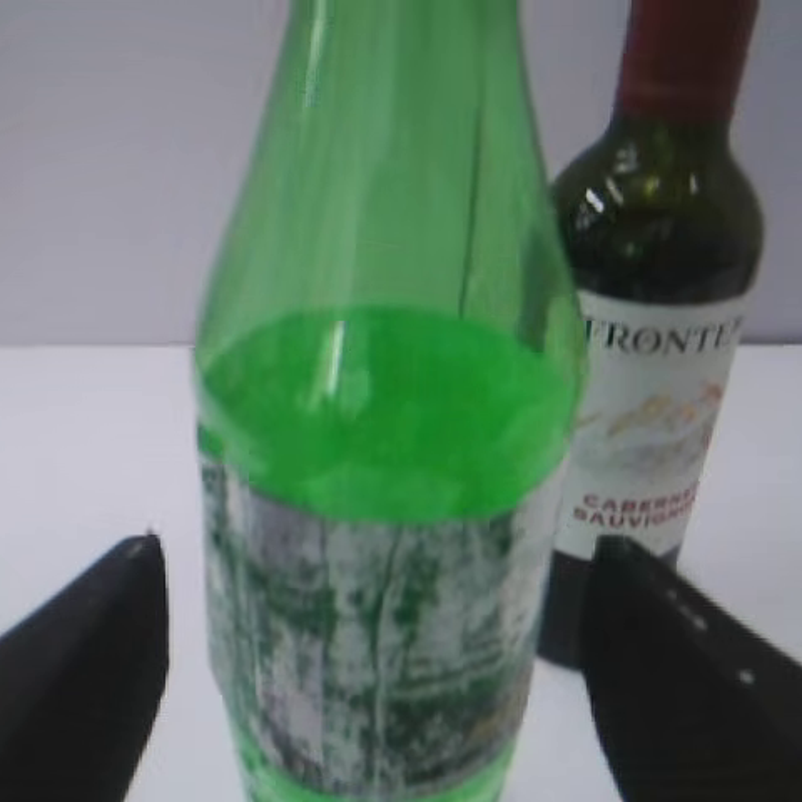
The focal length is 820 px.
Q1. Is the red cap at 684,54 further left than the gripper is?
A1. no

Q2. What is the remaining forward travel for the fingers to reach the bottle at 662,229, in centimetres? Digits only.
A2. 10.3

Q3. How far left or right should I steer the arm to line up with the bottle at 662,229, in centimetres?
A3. 7.2 to the right

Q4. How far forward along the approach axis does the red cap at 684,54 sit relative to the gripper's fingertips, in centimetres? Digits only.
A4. 11.2

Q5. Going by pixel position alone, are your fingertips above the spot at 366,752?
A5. yes

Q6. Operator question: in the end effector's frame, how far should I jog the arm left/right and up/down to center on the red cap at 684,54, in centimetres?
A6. 7.4 to the right, 7.5 up

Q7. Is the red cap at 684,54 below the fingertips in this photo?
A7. no

